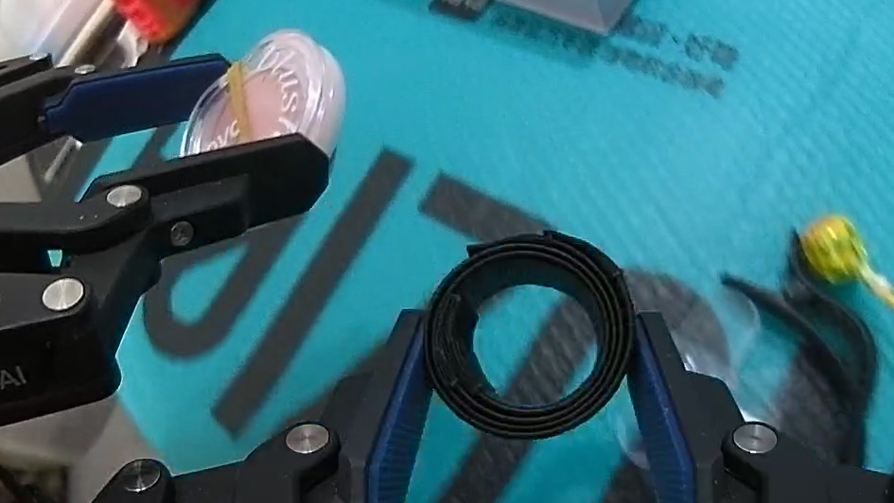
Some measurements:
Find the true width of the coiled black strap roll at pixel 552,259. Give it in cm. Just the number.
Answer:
4.1
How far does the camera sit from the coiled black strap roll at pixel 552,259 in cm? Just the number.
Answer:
11.5
